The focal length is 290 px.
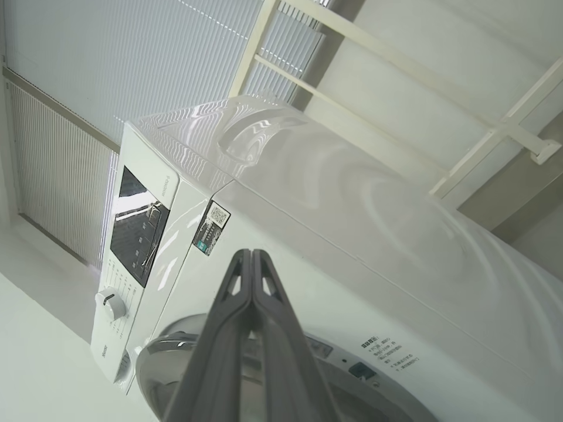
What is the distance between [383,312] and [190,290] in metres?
0.22

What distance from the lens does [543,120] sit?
3.091ft

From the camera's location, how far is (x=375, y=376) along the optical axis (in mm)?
310

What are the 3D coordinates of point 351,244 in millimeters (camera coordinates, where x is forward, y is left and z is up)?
(316, -72, -35)

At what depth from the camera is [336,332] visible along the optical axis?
0.983 feet

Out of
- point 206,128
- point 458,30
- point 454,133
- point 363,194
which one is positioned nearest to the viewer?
point 206,128

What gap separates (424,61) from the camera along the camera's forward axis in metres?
0.90

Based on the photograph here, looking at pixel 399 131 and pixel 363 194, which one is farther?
pixel 399 131

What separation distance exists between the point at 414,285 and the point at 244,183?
0.670 ft

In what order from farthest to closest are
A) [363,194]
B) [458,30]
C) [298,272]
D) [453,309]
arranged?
[458,30] → [363,194] → [453,309] → [298,272]

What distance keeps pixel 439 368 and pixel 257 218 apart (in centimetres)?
21.4

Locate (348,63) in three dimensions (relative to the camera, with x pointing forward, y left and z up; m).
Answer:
(0.938, -0.208, 0.463)

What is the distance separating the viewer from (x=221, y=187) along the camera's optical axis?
293mm

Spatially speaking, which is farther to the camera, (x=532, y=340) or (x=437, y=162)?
(x=437, y=162)

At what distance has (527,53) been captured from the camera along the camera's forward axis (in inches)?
33.58

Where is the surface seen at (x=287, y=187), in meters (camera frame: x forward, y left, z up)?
(0.345, -0.007, 0.027)

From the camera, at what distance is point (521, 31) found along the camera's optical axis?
83.2 centimetres

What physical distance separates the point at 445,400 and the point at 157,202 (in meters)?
0.35

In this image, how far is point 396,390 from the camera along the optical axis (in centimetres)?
30.3

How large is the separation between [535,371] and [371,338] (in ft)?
0.58

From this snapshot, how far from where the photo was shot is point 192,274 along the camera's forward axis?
13.23 inches

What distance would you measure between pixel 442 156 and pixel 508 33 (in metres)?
0.37

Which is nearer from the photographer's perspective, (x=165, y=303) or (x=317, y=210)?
(x=317, y=210)
